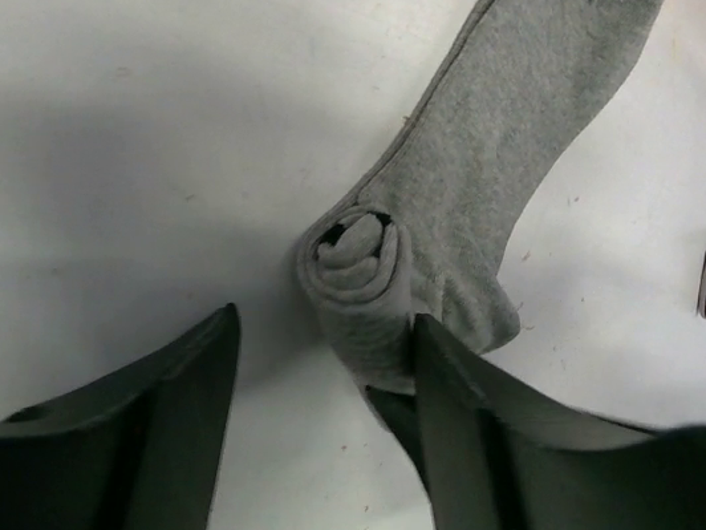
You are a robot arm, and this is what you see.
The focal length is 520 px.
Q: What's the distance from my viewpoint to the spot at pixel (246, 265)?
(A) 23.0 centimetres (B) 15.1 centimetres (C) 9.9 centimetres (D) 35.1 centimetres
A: B
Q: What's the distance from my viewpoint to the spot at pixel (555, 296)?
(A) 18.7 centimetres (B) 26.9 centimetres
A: B
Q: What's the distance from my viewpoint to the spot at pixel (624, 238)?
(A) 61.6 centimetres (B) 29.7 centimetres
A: B
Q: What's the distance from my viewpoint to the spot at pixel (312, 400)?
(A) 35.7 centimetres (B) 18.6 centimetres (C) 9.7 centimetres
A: B
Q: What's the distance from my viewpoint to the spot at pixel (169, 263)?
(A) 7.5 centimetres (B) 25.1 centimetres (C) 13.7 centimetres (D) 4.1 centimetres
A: C
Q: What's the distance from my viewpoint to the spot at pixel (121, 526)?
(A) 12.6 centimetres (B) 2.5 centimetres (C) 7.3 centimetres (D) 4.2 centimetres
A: C
